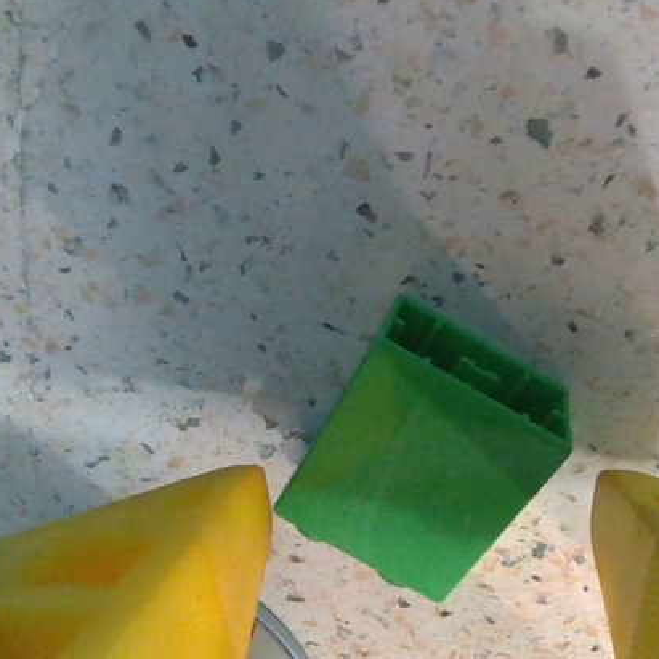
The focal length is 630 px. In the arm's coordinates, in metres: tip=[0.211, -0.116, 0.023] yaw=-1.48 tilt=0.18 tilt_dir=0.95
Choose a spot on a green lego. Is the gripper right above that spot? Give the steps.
Green lego: pixel (443, 435)
Going straight down, the gripper lands at: (428, 500)
Gap right in the picture ~ 0.002 m
Gap up in the picture ~ 0.012 m
Picture right, in the arm's axes = (cos(yaw), sin(yaw)) = (cos(-1.48), sin(-1.48)) = (0.091, -0.996)
Picture up, in the arm's axes = (-sin(yaw), cos(yaw)) = (0.996, 0.091)
Move = gap right * picture right + gap up * picture up = 0.002 * (0.091, -0.996) + 0.012 * (0.996, 0.091) = (0.012, -0.001) m
Target = tip + move = (0.211, -0.116) + (0.012, -0.001) = (0.223, -0.117) m
Length of the move = sqrt(0.012**2 + (-0.001)**2) = 0.012 m
Lined up (within 0.02 m)? 0.012 < 0.02, so yes
